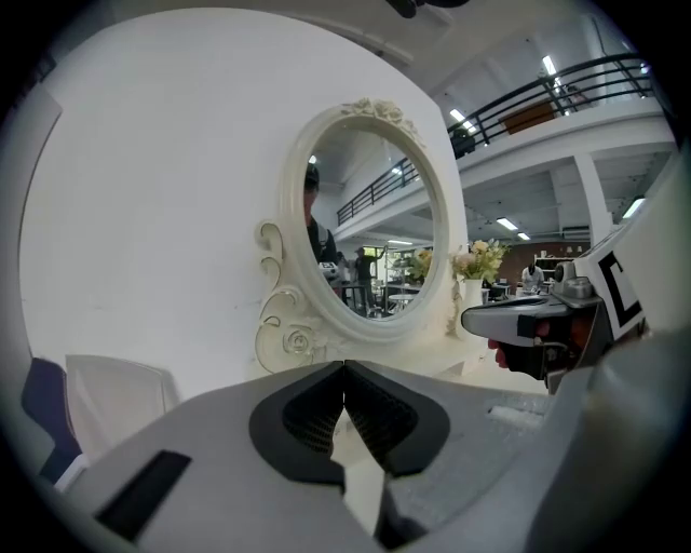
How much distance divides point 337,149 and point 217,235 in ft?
1.109

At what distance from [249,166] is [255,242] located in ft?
0.514

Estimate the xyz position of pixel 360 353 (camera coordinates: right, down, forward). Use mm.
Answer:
(38, 183, 369)

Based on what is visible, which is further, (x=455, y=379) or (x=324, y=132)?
(x=455, y=379)

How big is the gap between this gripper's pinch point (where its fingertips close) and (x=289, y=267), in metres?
0.224

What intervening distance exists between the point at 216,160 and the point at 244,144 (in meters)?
0.067

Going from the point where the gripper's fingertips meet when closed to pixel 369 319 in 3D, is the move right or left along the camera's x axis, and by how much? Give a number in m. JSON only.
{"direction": "right", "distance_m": 0.052}

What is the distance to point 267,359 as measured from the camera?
0.916 ft

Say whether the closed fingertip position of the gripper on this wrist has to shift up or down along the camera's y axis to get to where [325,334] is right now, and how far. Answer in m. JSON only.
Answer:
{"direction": "down", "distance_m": 0.067}

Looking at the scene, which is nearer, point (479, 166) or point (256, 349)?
point (256, 349)

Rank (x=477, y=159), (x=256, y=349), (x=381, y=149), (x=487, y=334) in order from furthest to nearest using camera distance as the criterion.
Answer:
(x=477, y=159)
(x=381, y=149)
(x=256, y=349)
(x=487, y=334)

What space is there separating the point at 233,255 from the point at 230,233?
4.3 cm

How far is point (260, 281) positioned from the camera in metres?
0.318

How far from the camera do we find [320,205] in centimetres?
33.4

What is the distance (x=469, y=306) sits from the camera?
456 millimetres

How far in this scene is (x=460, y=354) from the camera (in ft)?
1.243

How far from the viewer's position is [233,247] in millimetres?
285

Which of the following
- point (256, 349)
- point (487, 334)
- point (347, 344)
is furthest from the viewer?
point (347, 344)

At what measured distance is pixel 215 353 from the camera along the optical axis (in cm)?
27.8

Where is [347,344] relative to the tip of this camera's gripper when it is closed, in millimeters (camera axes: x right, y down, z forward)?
(-1, 97, 245)

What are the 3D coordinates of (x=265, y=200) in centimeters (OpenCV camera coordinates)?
(-15.4, -15.1, 28.1)

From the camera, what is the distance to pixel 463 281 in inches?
19.24

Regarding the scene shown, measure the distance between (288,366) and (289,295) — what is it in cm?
14.9

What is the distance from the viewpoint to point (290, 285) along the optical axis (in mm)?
296

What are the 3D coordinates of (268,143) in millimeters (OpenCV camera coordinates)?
(-159, -283, 266)

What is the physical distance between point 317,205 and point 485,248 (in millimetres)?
483

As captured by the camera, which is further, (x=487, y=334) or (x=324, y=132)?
(x=324, y=132)
